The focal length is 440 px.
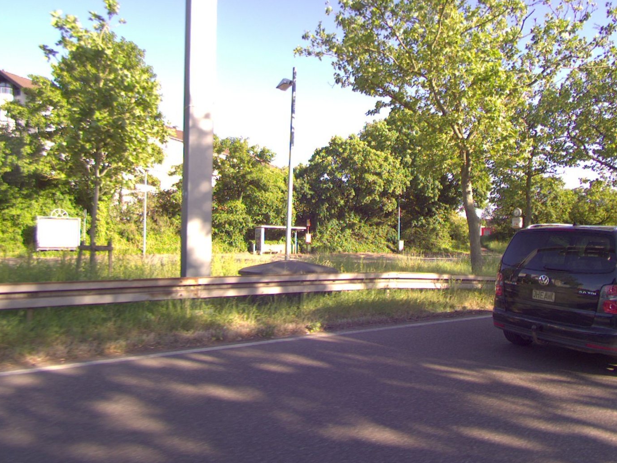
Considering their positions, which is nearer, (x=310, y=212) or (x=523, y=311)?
(x=523, y=311)

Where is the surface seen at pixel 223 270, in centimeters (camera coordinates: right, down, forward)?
(-188, 82, 977)

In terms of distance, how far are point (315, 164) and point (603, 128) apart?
23977 millimetres

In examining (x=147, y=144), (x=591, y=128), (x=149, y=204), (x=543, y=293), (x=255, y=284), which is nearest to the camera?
(x=543, y=293)

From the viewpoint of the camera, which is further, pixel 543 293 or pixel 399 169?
pixel 399 169

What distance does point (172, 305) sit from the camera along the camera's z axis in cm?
644

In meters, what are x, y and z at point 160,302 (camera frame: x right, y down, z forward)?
(-2.15, 0.99, 6.40)

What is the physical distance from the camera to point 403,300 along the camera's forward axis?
817cm

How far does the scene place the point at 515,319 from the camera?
4.51m

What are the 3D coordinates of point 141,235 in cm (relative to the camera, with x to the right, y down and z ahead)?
(-1286, 29, 3407)

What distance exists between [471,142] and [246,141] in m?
28.1

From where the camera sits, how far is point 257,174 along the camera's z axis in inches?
1375

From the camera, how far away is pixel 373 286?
8.35m

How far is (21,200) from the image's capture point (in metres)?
30.7

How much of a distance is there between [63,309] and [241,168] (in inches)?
1172

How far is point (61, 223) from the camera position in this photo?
29525 mm

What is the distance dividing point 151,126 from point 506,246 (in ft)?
26.3

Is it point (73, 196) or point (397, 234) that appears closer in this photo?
point (73, 196)

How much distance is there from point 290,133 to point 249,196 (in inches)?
971

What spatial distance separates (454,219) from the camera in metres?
54.9

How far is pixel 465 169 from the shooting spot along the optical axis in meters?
14.6

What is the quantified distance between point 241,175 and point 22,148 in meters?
14.9

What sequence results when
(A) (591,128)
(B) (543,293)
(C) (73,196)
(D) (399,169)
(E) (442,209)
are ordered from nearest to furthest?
1. (B) (543,293)
2. (A) (591,128)
3. (C) (73,196)
4. (D) (399,169)
5. (E) (442,209)
